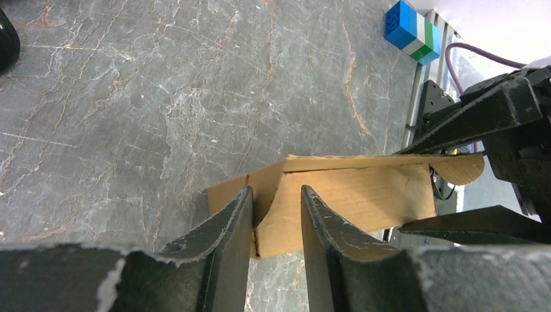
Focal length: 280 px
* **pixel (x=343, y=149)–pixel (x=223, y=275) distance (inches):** 11.6
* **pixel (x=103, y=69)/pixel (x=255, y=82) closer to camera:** pixel (x=103, y=69)
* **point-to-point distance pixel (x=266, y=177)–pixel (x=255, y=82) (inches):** 7.1
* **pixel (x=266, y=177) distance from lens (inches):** 6.3
